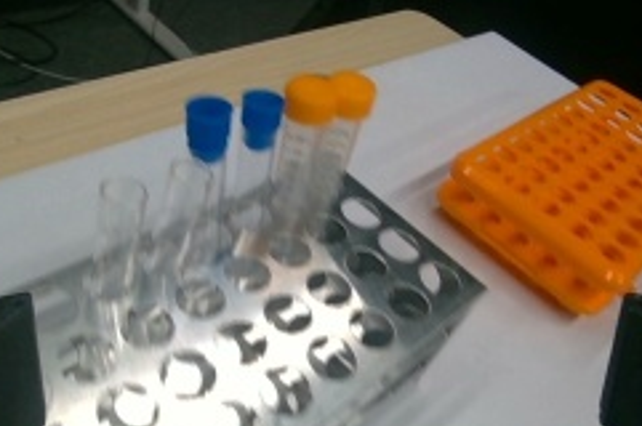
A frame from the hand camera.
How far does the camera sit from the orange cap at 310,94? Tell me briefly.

The range from the camera to the orange cap at 310,94 is 8.6 inches.

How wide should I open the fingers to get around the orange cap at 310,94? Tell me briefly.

The orange cap at 310,94 has a width of 0.8 inches.

